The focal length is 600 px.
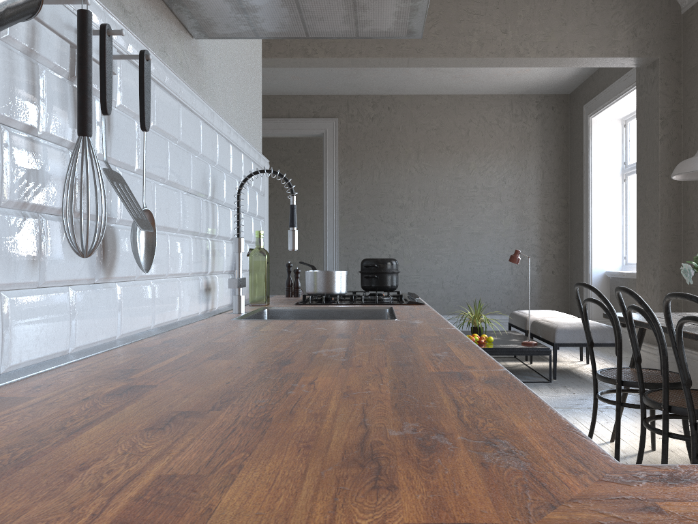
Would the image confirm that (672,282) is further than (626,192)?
No

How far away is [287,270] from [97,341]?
1655mm

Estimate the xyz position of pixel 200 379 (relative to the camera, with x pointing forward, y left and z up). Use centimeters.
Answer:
(84, 24, -16)

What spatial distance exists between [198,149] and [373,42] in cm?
377

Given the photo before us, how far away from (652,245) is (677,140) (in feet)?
3.00

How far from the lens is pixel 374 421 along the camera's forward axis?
61 cm

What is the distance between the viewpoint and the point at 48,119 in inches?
38.3

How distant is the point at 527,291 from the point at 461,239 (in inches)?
45.1

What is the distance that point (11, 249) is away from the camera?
874 mm

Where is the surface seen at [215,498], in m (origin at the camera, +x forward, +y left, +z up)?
(0.42, 0.11, -0.16)

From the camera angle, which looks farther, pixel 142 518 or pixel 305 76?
pixel 305 76

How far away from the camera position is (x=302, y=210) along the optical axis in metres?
10.6

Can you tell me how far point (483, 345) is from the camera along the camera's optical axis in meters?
5.24

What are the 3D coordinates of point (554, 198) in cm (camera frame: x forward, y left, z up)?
(823, -245, 87)

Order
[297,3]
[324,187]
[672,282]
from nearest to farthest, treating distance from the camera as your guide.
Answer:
[297,3], [672,282], [324,187]

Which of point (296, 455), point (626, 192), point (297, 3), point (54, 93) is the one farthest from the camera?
point (626, 192)

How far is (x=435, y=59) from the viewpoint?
522cm

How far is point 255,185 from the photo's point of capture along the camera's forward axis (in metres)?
2.64

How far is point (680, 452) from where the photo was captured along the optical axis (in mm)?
3225

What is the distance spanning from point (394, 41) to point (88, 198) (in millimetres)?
4686

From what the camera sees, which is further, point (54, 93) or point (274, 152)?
point (274, 152)

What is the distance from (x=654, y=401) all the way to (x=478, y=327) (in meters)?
3.02

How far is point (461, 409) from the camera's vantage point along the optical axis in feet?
2.18
